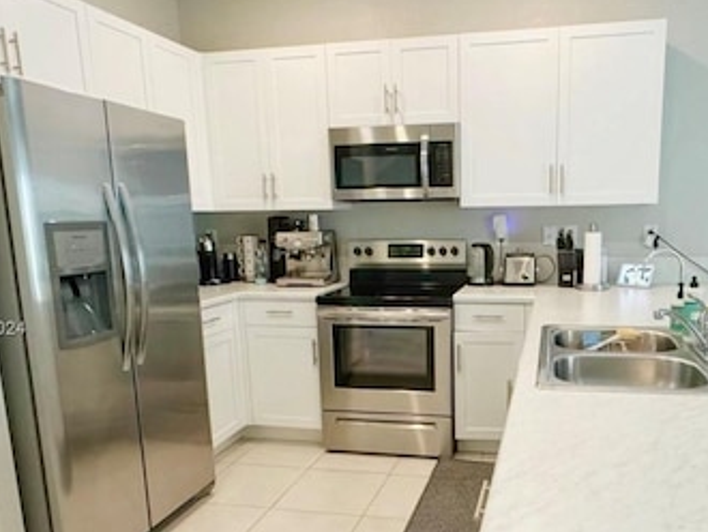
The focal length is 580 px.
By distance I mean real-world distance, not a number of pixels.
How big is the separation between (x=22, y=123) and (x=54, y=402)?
0.89 m

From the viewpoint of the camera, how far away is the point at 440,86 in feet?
10.9

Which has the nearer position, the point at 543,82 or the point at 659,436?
the point at 659,436

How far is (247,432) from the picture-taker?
370 centimetres

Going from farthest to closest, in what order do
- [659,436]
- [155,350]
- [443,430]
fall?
[443,430] > [155,350] > [659,436]

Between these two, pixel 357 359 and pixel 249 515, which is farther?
pixel 357 359

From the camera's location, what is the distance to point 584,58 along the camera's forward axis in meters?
3.07

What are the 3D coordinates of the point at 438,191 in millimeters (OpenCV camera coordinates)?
(500, -400, 3309)

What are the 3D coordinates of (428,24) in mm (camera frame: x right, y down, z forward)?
(478, -1422, 3649)

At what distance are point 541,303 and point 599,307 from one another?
0.28 m

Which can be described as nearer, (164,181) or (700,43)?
(164,181)

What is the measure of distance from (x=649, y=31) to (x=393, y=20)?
1.49 meters

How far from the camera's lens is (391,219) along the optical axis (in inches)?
149

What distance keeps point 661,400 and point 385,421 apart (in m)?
2.15

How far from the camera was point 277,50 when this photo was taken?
11.9 ft

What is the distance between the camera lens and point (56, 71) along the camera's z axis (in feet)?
9.30

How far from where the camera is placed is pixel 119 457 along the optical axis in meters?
2.31

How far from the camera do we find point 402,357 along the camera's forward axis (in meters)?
3.21

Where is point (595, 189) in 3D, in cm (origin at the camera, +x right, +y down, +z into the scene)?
(134, -41, 312)

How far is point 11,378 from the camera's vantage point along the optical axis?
211cm

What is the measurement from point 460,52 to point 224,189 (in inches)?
64.2

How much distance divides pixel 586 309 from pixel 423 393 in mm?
1088

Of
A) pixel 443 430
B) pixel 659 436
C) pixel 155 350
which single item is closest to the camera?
pixel 659 436
